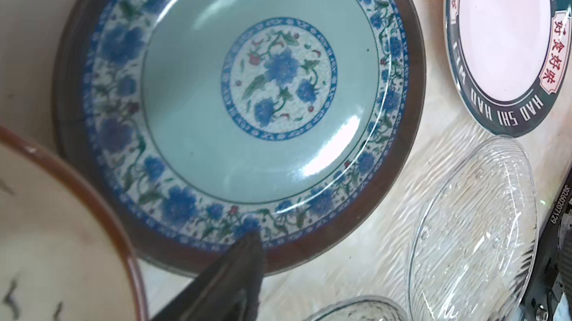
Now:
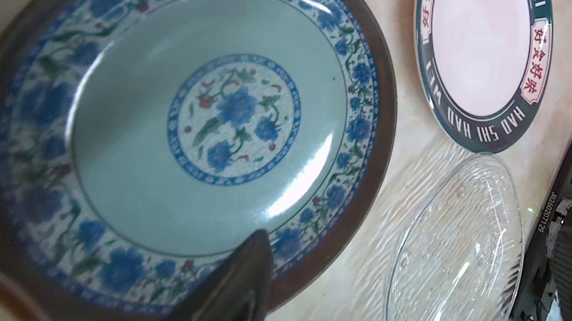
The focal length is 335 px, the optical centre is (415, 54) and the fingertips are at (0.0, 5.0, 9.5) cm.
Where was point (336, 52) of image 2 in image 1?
[371, 25]
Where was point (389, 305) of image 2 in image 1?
[410, 274]
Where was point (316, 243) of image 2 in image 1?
[347, 204]
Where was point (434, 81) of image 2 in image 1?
[460, 62]
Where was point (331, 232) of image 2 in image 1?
[361, 195]
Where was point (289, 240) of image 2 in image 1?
[323, 198]
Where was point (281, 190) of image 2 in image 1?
[317, 150]
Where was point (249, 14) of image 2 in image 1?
out of view
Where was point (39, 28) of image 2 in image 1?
out of view
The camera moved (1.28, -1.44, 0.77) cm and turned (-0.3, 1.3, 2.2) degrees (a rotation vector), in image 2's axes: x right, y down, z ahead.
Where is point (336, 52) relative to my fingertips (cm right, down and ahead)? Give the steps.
In image 1: (371, 25)
Lens distortion: small
Corrected for the turn = (371, 25) rotated by (0.3, -1.3, -2.2) degrees = (362, 25)
Disparity in y = 25 - 52 = -27 px
Pixels from centre = 25 - 54 = -29 px
Depth = (focal length * move down - pixels from centre * move ahead) / disparity = (335 * (-1.44) - (-29) * 0.77) / (-27) = (-482.4 - (-22.33)) / (-27) = -460.07 / (-27) = 17.0 cm
Right of the camera = (x - centre x) * depth / focal length = (336 - 415) * 17.0 / 335 = -4.0 cm
Down from the camera = (y - centre y) * depth / focal length = (52 - 54) * 17.0 / 335 = -0.1 cm
From the fingertips = (right, down, depth) - fingertips = (-4.0, -0.1, 17.0) - (0.0, 5.0, 9.5) = (-4.0, -5.1, 7.5) cm
Is that point where the fingertips would close? no
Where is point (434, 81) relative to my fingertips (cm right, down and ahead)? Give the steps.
In image 1: (460, 62)
Lens distortion: small
Corrected for the turn = (460, 62) rotated by (0.3, -1.3, -2.2) degrees = (453, 59)
Disparity in y = 59 - 81 = -22 px
Pixels from centre = 59 - 54 = 5 px
Depth = (focal length * move down - pixels from centre * move ahead) / disparity = (335 * (-1.44) - 5 * 0.77) / (-22) = (-482.4 - 3.85) / (-22) = -486.25 / (-22) = 22.1 cm
Right of the camera = (x - centre x) * depth / focal length = (434 - 415) * 22.1 / 335 = 1.3 cm
Down from the camera = (y - centre y) * depth / focal length = (81 - 54) * 22.1 / 335 = 1.8 cm
From the fingertips = (right, down, depth) - fingertips = (1.3, 1.8, 22.1) - (0.0, 5.0, 9.5) = (1.3, -3.2, 12.6) cm
Is that point where the fingertips would close? no
